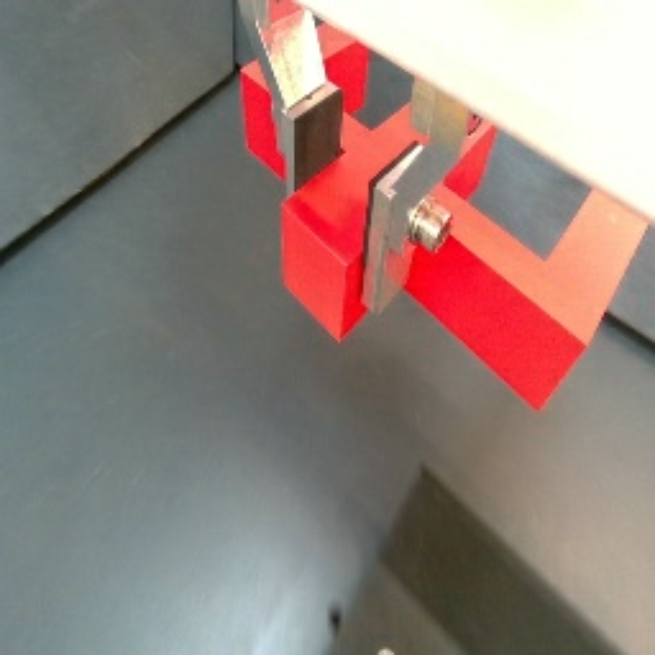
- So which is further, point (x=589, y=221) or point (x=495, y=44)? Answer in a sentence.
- That would be point (x=589, y=221).
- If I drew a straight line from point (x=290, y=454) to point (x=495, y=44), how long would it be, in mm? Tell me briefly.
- Approximately 175 millimeters.
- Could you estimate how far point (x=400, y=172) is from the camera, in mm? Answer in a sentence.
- It's about 121 millimeters away.
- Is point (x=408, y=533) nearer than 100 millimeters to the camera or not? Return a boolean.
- false
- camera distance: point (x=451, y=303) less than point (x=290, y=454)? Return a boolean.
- true
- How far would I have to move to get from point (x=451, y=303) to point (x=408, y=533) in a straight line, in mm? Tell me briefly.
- Looks like 78 millimeters.
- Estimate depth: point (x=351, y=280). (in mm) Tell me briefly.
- Close to 142 millimeters.
